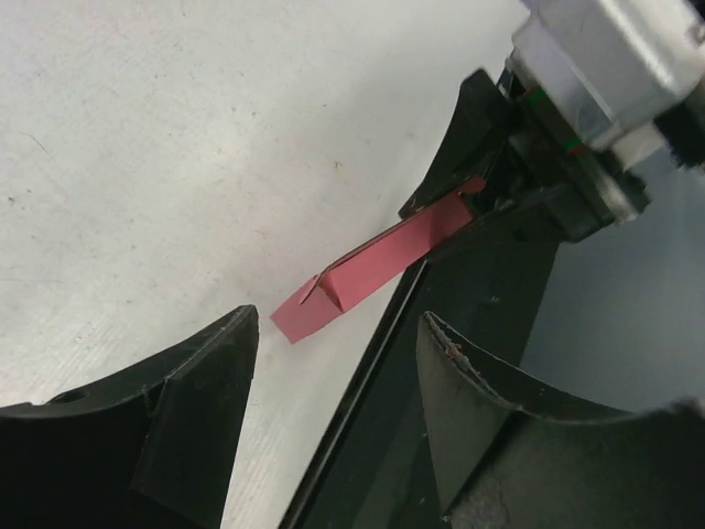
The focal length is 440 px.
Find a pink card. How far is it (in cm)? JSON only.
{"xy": [332, 292], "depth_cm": 22.7}
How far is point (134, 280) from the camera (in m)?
0.302
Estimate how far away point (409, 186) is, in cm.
42.9
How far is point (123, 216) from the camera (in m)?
0.310
